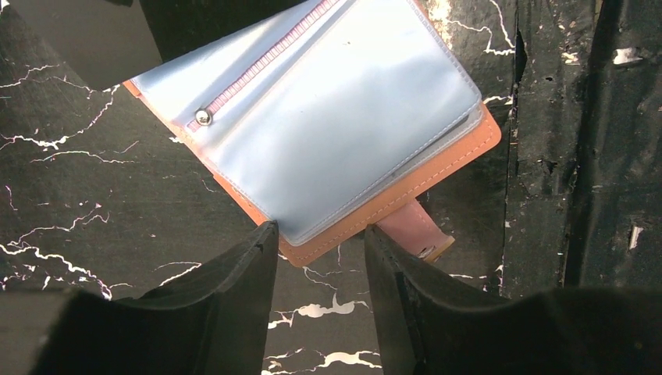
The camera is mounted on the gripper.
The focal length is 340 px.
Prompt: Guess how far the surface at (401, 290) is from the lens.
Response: 0.077 m.

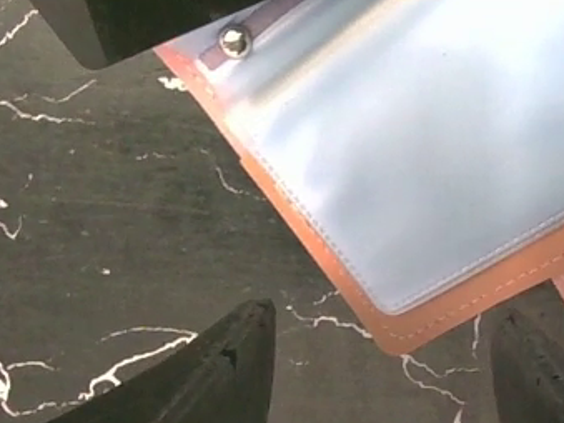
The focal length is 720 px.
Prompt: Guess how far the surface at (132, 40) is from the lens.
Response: 0.132 m.

